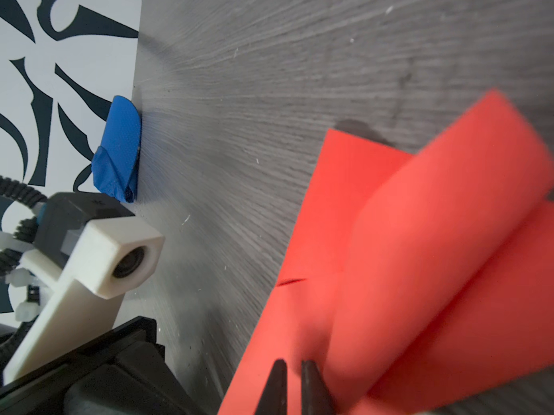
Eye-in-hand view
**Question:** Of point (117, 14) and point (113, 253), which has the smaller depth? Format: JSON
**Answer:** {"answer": "point (113, 253)"}

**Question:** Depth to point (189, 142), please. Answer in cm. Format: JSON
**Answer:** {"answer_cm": 23.2}

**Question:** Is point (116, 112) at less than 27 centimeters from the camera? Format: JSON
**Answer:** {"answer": false}

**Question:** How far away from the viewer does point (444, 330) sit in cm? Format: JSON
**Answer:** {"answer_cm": 5.9}

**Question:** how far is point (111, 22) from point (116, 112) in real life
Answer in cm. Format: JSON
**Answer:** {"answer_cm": 23.3}

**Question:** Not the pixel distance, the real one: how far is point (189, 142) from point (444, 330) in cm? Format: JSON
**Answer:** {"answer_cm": 21.9}

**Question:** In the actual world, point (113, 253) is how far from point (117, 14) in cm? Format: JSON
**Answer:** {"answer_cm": 61.8}

